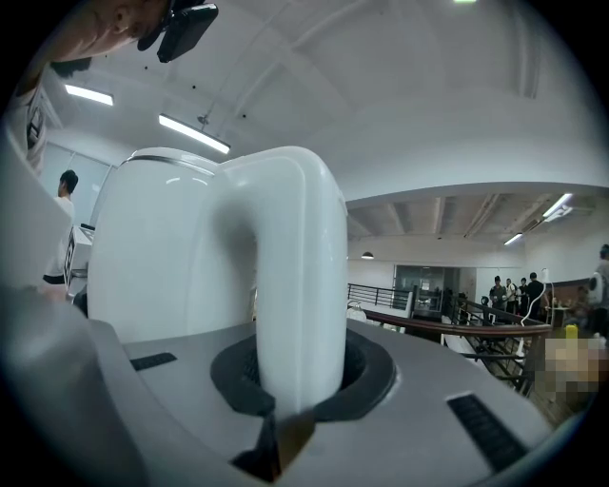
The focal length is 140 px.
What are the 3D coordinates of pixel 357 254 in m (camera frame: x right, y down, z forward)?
(2.589, 0.626, 7.117)

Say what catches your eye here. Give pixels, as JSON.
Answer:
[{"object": "handle", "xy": [284, 256]}]

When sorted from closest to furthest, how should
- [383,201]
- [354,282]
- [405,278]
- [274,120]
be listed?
[383,201] < [274,120] < [405,278] < [354,282]

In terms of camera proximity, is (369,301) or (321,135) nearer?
(321,135)

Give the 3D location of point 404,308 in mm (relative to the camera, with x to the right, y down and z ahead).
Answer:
(4304, 2918, 5266)

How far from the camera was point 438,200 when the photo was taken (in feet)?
10.207

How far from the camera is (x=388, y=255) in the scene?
609.9cm

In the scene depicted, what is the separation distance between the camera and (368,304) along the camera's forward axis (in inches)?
247.26

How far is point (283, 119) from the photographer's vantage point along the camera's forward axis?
2130mm

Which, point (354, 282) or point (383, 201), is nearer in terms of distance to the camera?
point (383, 201)

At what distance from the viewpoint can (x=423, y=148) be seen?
1162 mm

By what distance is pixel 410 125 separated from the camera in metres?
1.296

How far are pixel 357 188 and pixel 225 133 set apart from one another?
9.492 feet

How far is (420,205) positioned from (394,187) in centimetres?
352.2

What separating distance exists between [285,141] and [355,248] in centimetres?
599.9

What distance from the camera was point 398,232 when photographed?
578.1cm

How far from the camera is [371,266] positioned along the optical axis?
21.511 ft

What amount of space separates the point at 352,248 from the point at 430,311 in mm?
4806
